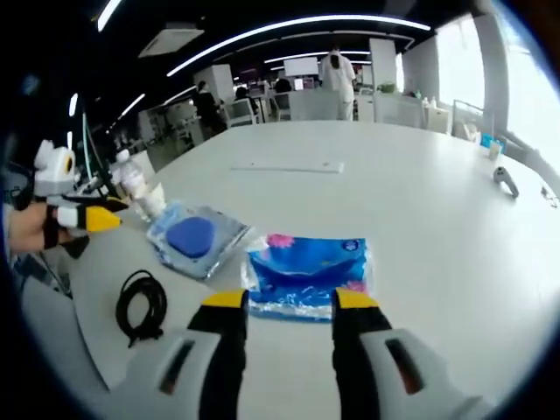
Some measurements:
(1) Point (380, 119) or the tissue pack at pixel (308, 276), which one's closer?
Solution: the tissue pack at pixel (308, 276)
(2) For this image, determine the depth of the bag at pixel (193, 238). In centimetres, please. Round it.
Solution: 26 cm
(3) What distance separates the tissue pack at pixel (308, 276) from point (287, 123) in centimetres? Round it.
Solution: 88 cm
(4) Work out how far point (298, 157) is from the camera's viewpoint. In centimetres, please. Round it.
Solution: 48 cm
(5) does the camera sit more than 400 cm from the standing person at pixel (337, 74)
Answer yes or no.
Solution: no
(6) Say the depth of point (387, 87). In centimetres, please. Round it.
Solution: 233 cm
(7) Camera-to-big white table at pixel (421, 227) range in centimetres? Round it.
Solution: 22 cm
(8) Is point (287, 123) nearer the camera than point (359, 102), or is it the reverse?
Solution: point (287, 123)
